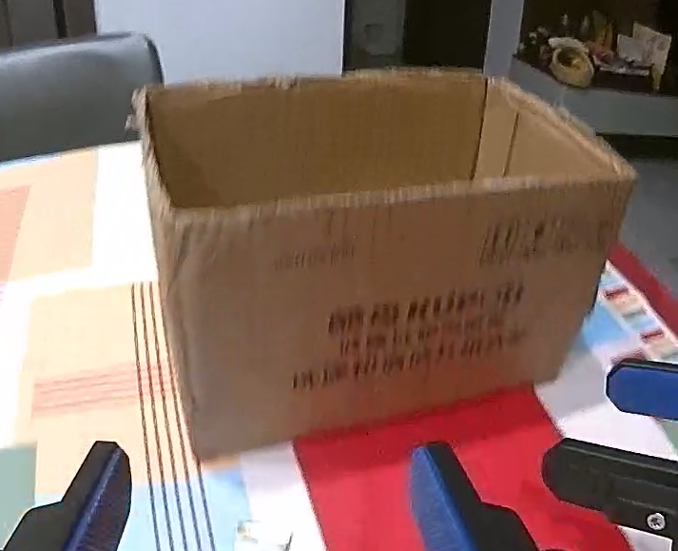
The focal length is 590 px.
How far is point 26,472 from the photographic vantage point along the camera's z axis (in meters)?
0.27

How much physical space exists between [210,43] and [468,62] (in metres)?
1.91

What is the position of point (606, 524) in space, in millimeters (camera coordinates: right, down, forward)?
(149, 131, 274)

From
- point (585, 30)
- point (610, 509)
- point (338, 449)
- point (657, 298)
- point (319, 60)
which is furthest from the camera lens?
point (585, 30)

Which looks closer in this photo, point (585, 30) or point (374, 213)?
point (374, 213)

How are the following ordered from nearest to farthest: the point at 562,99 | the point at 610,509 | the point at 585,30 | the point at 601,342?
1. the point at 610,509
2. the point at 601,342
3. the point at 562,99
4. the point at 585,30

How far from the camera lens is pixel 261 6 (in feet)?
4.17

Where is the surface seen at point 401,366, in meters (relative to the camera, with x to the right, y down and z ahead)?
(0.032, 0.045, 0.291)

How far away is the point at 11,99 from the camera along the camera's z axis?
598mm

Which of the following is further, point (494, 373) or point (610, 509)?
point (494, 373)

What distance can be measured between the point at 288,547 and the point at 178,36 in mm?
1259

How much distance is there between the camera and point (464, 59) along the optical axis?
2.87m

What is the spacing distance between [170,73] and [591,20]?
6.589 ft

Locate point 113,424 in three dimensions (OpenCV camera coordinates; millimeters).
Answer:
(-127, 85, 306)

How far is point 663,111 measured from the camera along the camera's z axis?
2.33 m

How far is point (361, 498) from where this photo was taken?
284 mm

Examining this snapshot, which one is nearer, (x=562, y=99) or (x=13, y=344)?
(x=13, y=344)

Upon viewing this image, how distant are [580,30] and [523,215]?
2572 mm

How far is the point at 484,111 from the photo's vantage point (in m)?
0.38

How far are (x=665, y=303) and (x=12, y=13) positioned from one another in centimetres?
155.0

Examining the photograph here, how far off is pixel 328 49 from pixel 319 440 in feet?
4.15

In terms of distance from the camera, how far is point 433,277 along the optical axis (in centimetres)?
25.8

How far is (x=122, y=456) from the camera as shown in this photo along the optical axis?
0.353 feet
